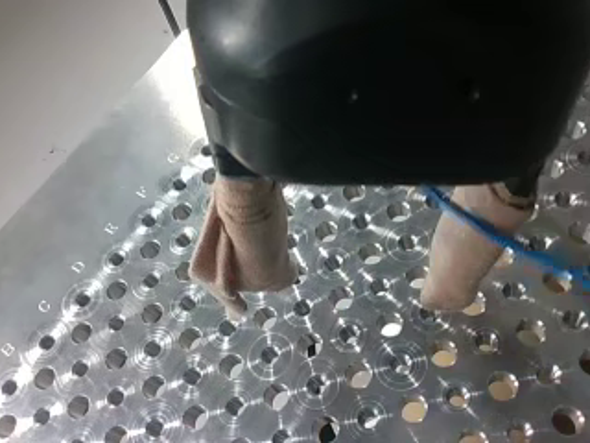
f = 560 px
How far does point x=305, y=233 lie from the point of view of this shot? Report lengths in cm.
21.5
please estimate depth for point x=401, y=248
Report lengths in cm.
20.1
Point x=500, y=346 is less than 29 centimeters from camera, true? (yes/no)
Yes
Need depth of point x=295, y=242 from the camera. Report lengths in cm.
21.5
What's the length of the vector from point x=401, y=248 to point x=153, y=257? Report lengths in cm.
9.8
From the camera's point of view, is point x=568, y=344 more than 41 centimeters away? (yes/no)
No
